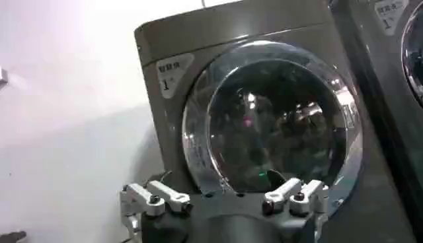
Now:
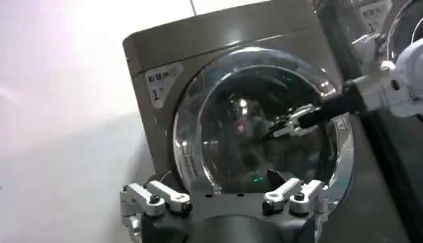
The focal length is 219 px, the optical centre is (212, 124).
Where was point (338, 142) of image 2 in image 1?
[346, 141]
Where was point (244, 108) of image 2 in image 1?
[252, 103]
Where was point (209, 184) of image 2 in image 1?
[217, 178]
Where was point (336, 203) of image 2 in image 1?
[341, 201]
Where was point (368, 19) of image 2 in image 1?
[383, 15]
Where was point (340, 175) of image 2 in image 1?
[347, 174]
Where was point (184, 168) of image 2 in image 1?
[192, 161]
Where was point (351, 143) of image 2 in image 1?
[360, 142]
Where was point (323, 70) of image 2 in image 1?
[335, 66]
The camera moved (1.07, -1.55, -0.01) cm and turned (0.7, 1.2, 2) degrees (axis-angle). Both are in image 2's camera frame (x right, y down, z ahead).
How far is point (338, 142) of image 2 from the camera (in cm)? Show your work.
In image 1: (346, 141)
Lens distortion: small
Corrected for the turn = (346, 141) rotated by (-0.7, -1.2, -2) degrees = (340, 139)
Shift in y = 139 - 142 = -3 px, too small to triangulate
Depth ≈ 65.6 cm
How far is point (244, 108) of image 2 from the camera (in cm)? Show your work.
In image 1: (252, 103)
Lens distortion: small
Corrected for the turn = (252, 103) rotated by (-0.7, -1.2, -2) degrees = (247, 104)
Shift in y = 104 - 108 = -4 px, too small to triangulate
Depth ≈ 69.6 cm
